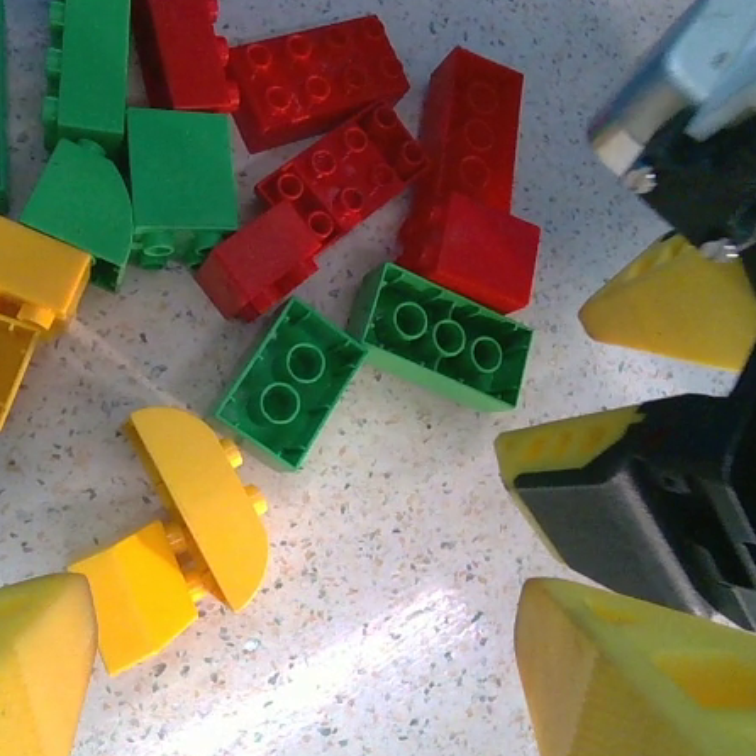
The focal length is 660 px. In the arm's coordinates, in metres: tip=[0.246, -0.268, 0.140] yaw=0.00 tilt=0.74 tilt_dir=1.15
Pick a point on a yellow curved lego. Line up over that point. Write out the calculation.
Yellow curved lego: pixel (197, 502)
Where the gripper would land: (175, 553)
Error right in the image ≈ 0.004 m
Error up in the image ≈ 0.015 m
Image right, in the arm's axes = (cos(yaw), sin(yaw)) = (cos(0.00), sin(0.00)) = (1.000, 0.000)
Image up, in the arm's axes = (-sin(yaw), cos(yaw)) = (0.000, 1.000)
Move = error right * image right + error up * image up = 0.004 * (1.000, 0.000) + 0.015 * (0.000, 1.000) = (0.004, 0.015) m
Target = tip + move = (0.246, -0.268) + (0.004, 0.015) = (0.250, -0.253) m
Distance to move = sqrt(0.004^2 + 0.015^2) = 0.016 m
Already lined up (within 0.02 m)? 0.016 < 0.02, so yes
